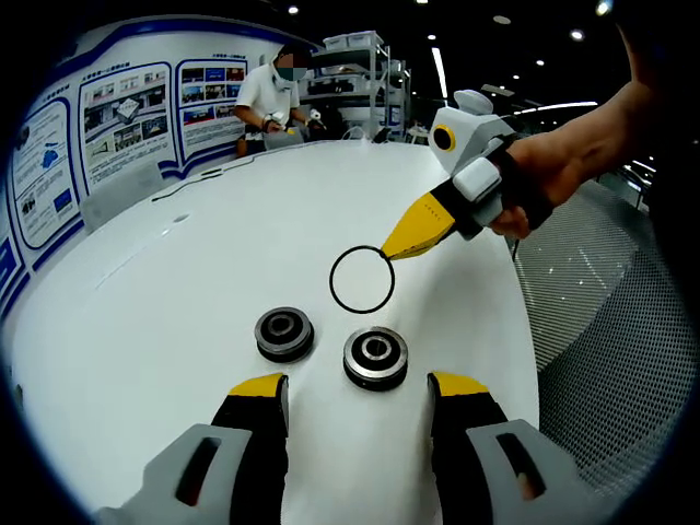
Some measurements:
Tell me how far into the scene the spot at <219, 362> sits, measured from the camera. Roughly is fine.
Estimated at 0.14 m.
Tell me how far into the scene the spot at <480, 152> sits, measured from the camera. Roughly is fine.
Estimated at 0.16 m.
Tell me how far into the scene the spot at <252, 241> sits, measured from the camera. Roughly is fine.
Estimated at 0.29 m.
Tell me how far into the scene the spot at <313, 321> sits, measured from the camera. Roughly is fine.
Estimated at 0.18 m.
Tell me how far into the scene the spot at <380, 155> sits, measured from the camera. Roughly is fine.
Estimated at 0.90 m.
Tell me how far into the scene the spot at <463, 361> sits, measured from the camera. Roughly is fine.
Estimated at 0.15 m.
